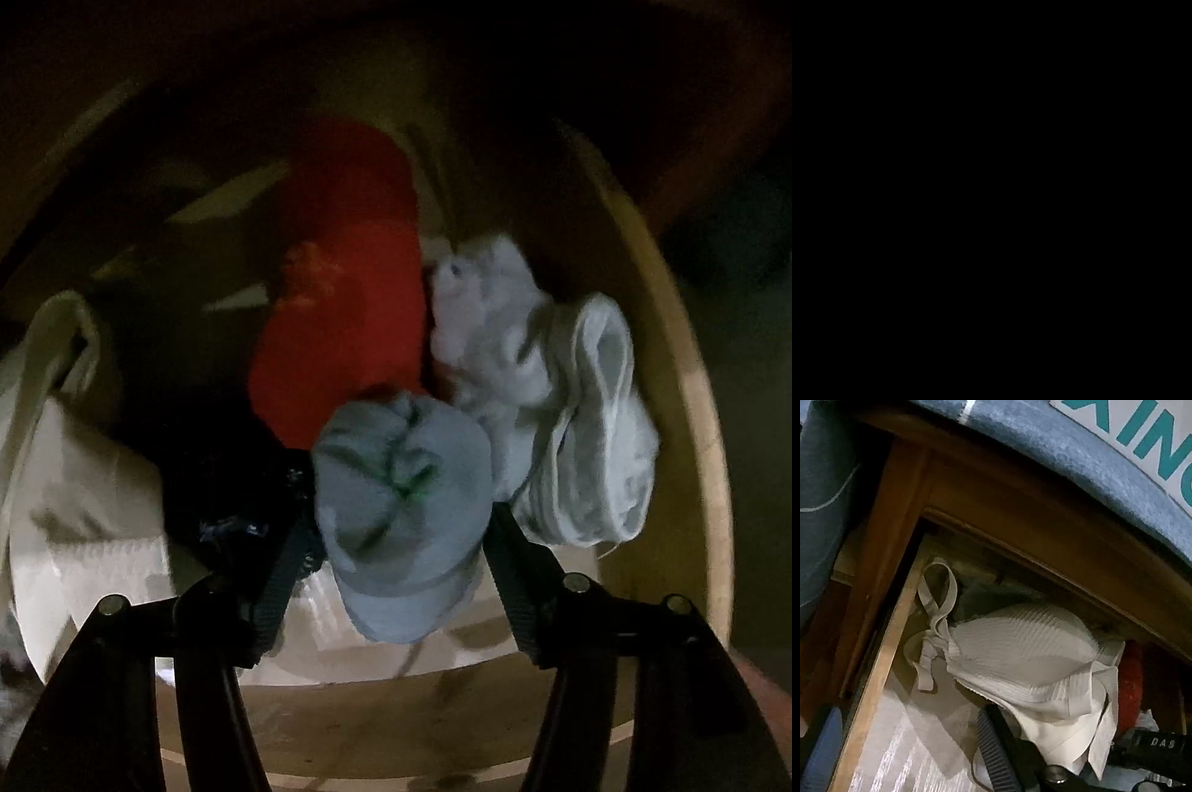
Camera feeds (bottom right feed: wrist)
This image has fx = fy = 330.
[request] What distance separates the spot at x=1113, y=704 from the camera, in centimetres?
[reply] About 25.3 centimetres
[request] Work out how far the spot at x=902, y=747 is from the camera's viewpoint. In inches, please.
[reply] About 9.3 inches
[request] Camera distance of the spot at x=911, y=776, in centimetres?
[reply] About 22.7 centimetres
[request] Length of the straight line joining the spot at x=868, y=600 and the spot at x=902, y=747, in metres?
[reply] About 0.128 metres
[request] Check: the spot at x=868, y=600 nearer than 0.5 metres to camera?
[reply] Yes
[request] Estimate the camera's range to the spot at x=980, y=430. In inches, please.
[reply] About 4.0 inches
